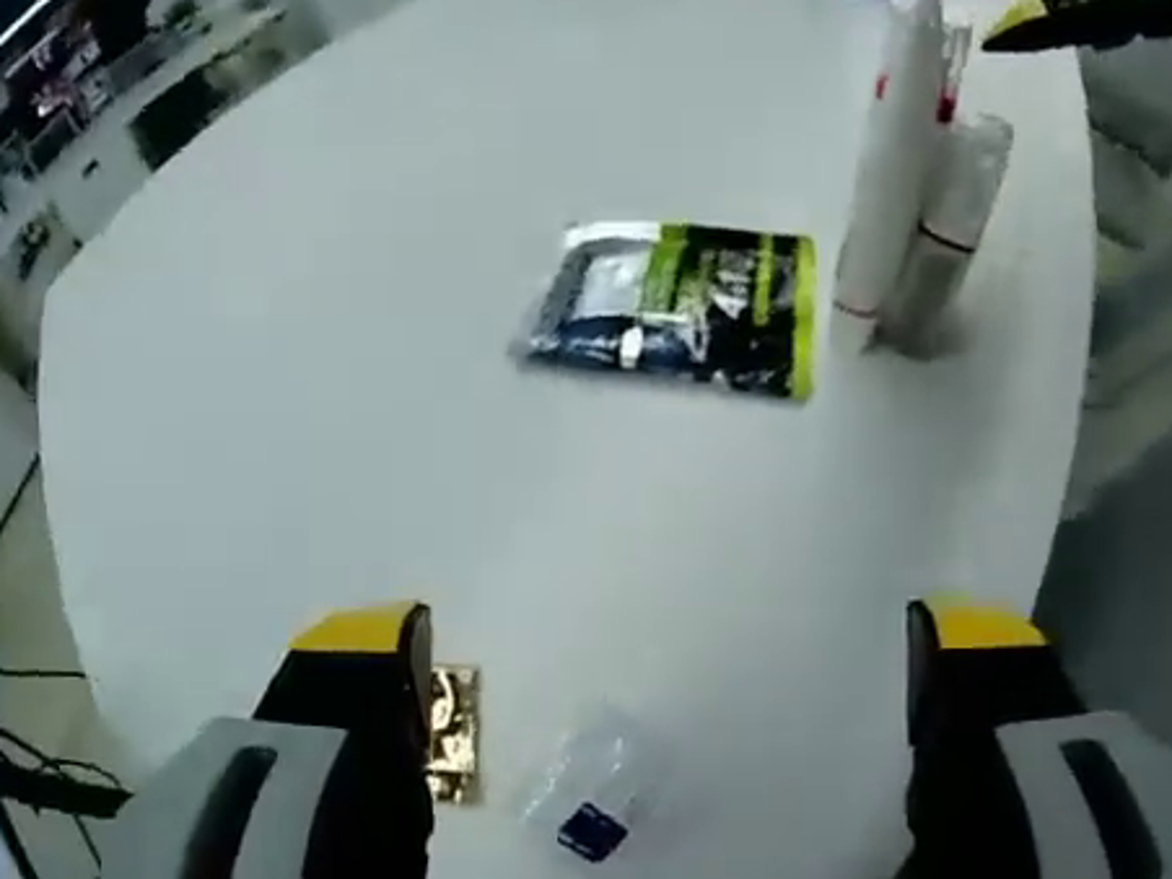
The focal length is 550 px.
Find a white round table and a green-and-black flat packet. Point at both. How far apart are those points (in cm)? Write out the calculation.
White round table: at (289, 385), depth ≈ 29.6 cm
Green-and-black flat packet: at (683, 307), depth ≈ 30.1 cm
Gap in the image plane ≈ 25.3 cm
Depth gap = 30.1 − 29.6 = 0.5 cm
Total distance = √(gap in the image plane² + depth gap²) = √(25.3² + 0.5²) = 25.3 cm
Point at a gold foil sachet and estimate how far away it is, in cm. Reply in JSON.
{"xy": [455, 732], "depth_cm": 18.4}
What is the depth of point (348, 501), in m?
0.249
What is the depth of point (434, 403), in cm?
28.0
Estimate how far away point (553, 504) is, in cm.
24.4
